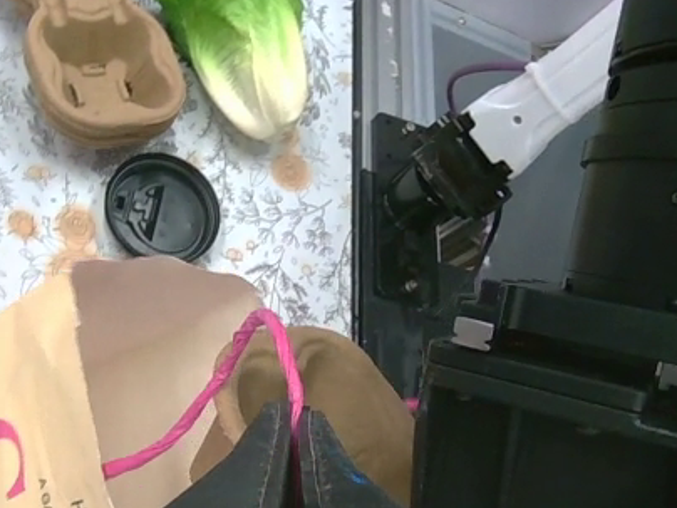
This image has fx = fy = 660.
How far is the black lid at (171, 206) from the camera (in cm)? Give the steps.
Actual size ≈ 9.0 cm
Edge pixels: (106, 200), (220, 211)
Size in the image = √((220 − 106)² + (211 − 200)²) = 115 px
Depth = focal length × actual size ÷ size in the image = 660 × 9.0 ÷ 115 = 51.7 cm
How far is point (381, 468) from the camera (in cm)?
25.1
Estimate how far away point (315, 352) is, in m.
0.249
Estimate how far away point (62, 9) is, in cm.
48.1
